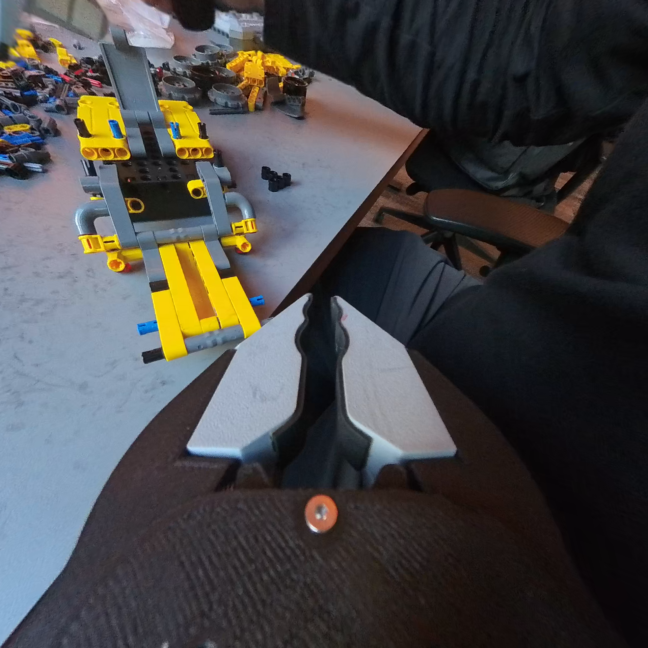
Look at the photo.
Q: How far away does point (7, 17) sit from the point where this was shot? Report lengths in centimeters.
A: Approx. 17.8 centimeters
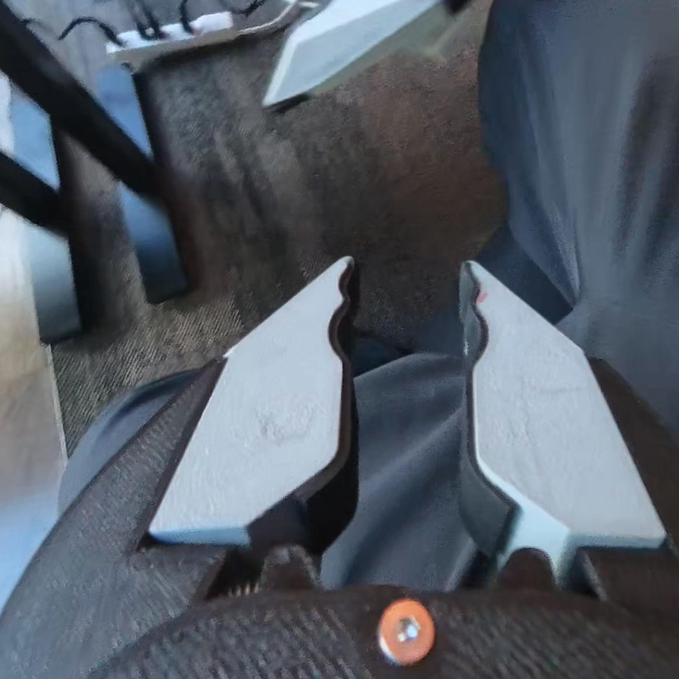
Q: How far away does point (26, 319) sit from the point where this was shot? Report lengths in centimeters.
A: Approx. 94.5 centimeters
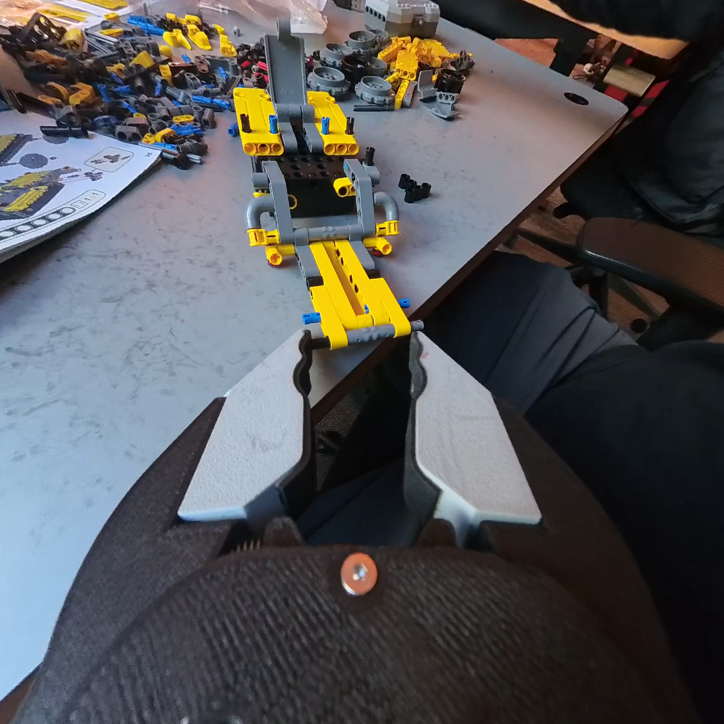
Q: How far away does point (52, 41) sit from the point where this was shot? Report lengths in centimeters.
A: Approx. 24.8 centimeters
